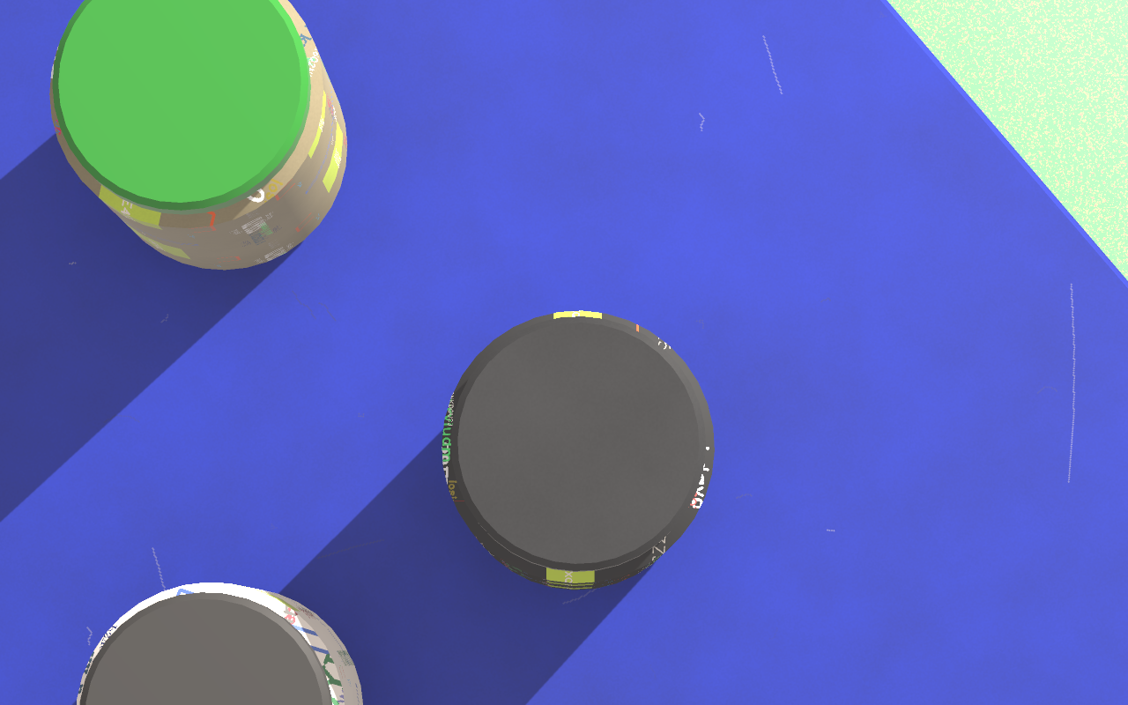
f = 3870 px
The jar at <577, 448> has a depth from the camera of 110cm.
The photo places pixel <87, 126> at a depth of 111cm.
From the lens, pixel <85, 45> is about 111cm away.
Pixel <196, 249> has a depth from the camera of 119cm.
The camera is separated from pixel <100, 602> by 125cm.
